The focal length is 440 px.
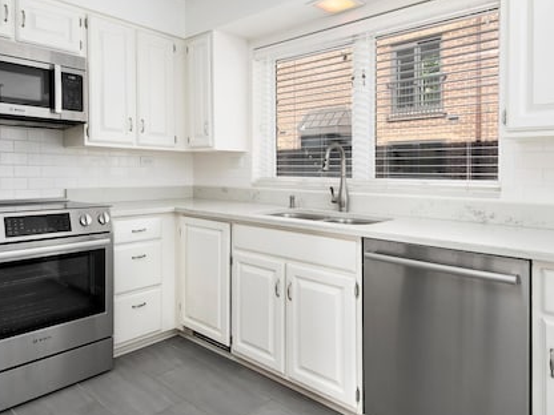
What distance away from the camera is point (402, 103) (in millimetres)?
2708

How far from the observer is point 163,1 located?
331 cm

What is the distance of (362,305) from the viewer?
6.81ft

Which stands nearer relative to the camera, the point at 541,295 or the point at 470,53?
the point at 541,295

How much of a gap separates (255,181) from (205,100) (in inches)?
28.9

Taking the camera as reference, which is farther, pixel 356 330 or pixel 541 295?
pixel 356 330

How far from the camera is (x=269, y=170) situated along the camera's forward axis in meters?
3.50

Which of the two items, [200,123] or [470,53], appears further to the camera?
[200,123]

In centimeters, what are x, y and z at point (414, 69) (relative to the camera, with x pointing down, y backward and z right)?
(-82, -264, 81)

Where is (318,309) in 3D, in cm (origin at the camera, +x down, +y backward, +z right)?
(52, -226, 21)

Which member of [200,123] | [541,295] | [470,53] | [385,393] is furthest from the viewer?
[200,123]

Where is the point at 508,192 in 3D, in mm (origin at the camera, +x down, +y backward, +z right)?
(-76, -2230, 1144)

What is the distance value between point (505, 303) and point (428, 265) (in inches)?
12.0

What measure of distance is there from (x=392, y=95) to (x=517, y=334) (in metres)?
1.63

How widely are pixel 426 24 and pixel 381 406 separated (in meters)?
2.06

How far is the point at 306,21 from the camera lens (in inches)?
120

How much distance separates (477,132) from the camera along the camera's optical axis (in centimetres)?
243

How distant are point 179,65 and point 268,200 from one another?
50.8 inches

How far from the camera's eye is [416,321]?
6.14 ft

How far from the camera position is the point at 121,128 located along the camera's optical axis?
306 centimetres

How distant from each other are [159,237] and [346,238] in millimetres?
1478

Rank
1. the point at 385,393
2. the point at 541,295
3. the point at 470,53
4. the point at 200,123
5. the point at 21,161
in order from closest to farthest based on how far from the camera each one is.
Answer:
the point at 541,295, the point at 385,393, the point at 470,53, the point at 21,161, the point at 200,123

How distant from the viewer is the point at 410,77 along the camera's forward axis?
2.66 meters
